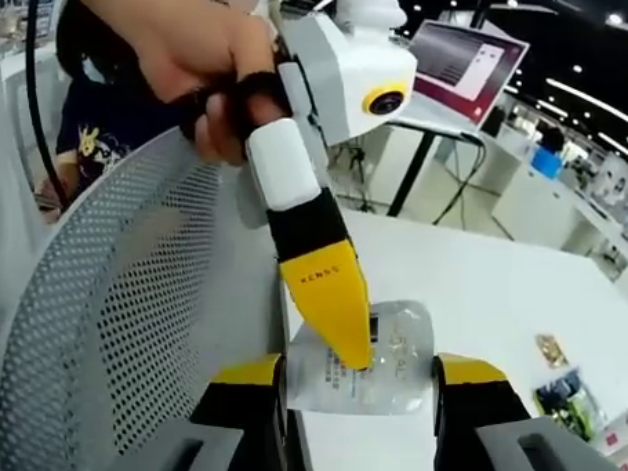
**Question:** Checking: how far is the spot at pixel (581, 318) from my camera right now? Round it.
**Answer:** roughly 41 centimeters

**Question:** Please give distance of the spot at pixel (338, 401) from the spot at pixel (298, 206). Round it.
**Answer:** roughly 8 centimeters

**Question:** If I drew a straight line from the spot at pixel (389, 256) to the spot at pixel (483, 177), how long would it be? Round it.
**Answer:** roughly 363 centimeters

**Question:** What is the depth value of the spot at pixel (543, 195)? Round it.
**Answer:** roughly 213 centimeters

